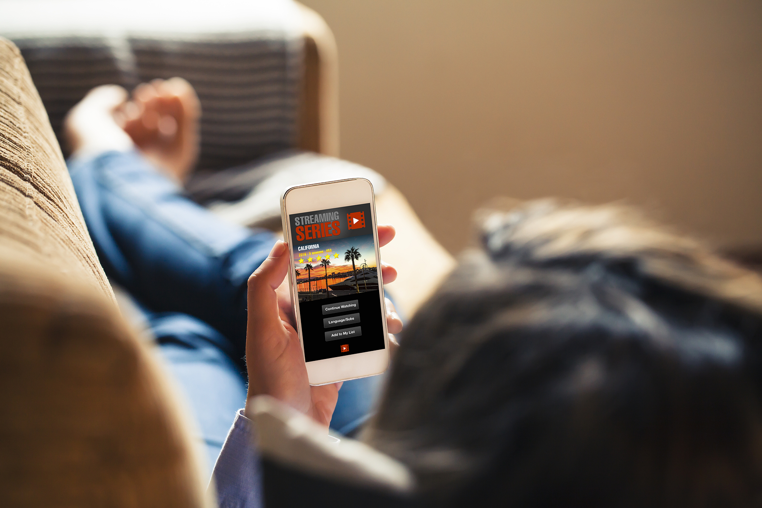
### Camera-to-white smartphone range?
43.8 cm

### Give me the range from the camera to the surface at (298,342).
44.5 cm

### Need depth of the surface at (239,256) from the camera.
54.5 cm

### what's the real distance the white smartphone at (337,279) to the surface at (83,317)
20.8 cm

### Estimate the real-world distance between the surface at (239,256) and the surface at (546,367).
34.5 cm

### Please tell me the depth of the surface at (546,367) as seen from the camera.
24.5 cm

